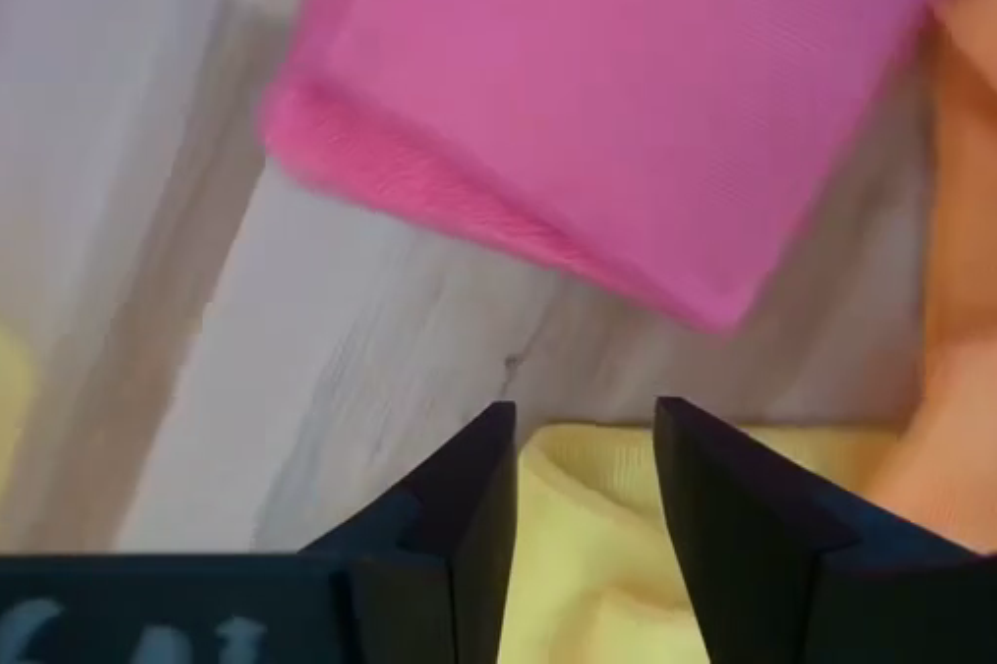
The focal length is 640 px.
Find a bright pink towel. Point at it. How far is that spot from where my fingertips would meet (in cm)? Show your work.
Where the fingertips would meet: at (582, 428), depth ≈ 11.0 cm
Bright pink towel: at (588, 110), depth ≈ 18.1 cm
Ahead = object depth - fingertip depth = 18.1 - 11.0 = 7.1 cm
Right of the fingertips ≈ 0.9 cm
Down from the fingertips ≈ -7.8 cm
Distance = sqrt(ahead^2 + right^2 + down^2) = sqrt(7.1^2 + 0.9^2 + (-7.8)^2) = 10.6 cm
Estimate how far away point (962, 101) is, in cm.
16.9
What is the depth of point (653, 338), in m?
0.197
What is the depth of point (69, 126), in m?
0.198
